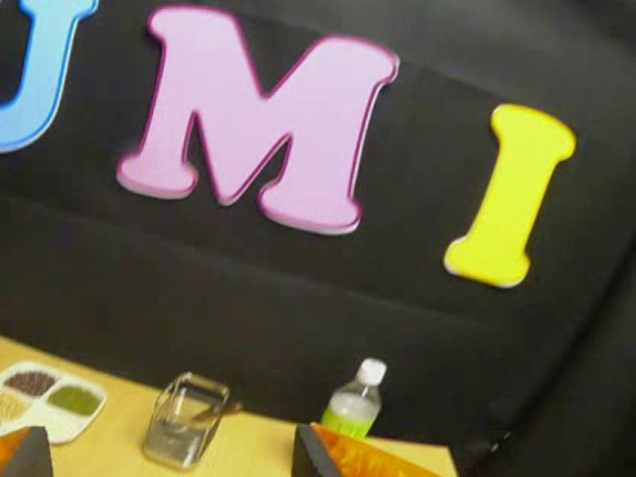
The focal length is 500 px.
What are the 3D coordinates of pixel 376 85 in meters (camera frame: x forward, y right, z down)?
(0.645, 0.087, -0.231)

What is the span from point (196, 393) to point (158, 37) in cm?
55.1

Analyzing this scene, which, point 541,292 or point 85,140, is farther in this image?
point 541,292

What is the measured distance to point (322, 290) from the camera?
72.2 cm

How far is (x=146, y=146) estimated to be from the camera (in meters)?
0.653

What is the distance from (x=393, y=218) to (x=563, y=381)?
1.533ft

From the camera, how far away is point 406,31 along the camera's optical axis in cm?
62.9

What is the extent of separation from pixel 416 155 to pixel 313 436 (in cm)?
58.7

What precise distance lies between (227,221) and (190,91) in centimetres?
21.2

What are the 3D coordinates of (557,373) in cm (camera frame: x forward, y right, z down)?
(78.9, 43.7, 26.3)

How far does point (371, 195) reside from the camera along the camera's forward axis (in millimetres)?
687

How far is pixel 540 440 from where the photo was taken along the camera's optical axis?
76.9 cm

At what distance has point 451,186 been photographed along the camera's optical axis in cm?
69.0

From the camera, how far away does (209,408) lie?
58.1 cm

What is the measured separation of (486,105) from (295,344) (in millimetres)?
484

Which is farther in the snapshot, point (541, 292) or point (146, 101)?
point (541, 292)

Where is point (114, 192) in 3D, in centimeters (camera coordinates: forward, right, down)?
(66.9, -28.7, -7.6)

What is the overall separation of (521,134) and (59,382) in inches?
30.50

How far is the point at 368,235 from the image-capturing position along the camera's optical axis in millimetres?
703

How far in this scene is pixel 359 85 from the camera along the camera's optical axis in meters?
0.644

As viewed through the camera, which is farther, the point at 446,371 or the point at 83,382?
the point at 446,371
